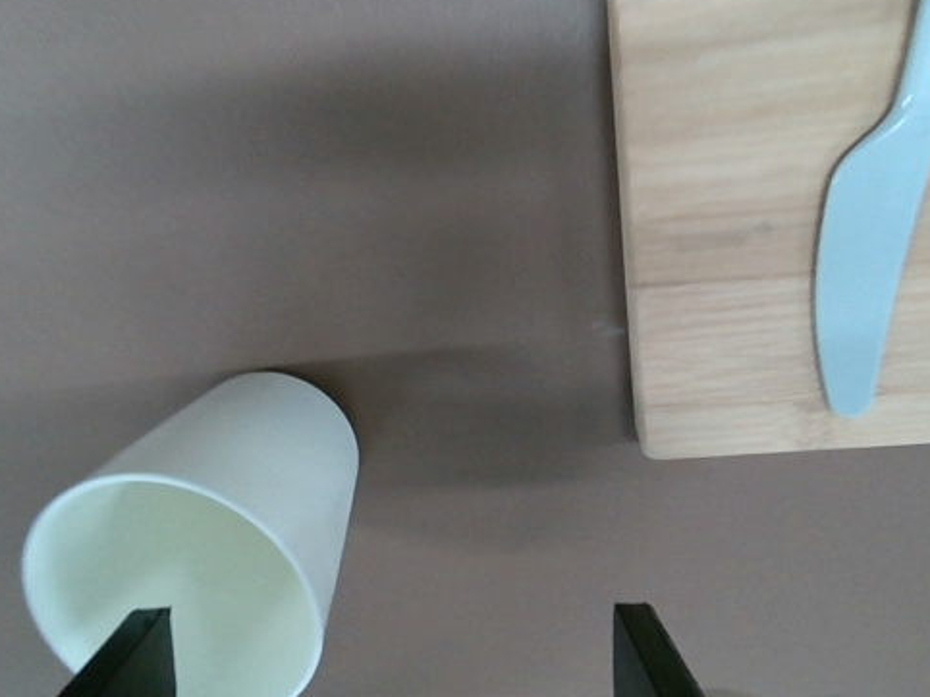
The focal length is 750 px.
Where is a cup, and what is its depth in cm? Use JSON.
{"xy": [213, 520], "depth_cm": 22.8}
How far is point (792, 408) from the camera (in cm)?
21.1
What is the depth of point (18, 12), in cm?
20.9
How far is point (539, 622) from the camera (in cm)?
26.8
